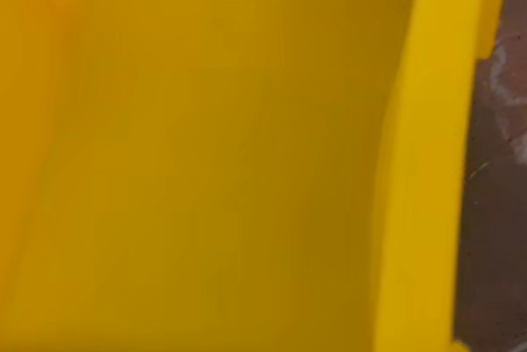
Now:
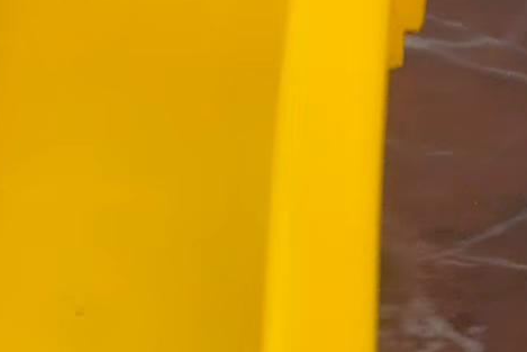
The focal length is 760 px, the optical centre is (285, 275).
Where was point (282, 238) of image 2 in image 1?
moved
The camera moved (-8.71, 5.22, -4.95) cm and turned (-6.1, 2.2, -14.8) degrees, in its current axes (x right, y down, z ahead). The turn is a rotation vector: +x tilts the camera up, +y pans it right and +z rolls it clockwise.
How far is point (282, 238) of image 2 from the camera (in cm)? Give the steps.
In image 1: it moved, so can't triangulate
Depth by eye ≈ 7.2 cm
